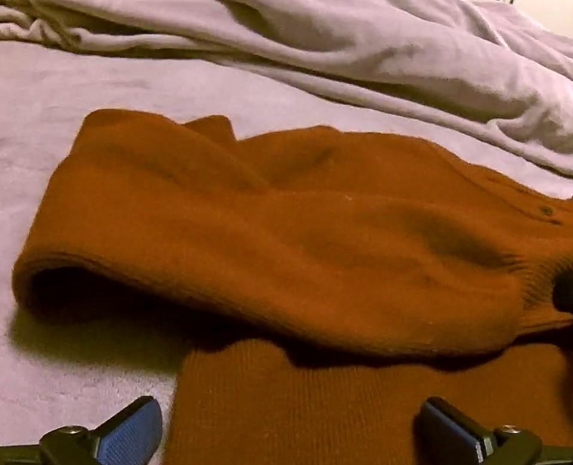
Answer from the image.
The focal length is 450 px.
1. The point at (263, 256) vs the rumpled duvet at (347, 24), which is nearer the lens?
The point at (263, 256)
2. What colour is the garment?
Rust brown
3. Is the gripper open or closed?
The gripper is open, with its two fingers well apart.
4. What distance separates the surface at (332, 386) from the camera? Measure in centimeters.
14.9 centimetres
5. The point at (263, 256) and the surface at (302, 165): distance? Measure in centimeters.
12.9 centimetres
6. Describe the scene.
A rust-brown knitted garment lies partly folded over itself on a pale, pinkish-grey fabric surface. More of the pale fabric is bunched up in folds behind it. Two gripper fingertips show at the bottom edge of the view.
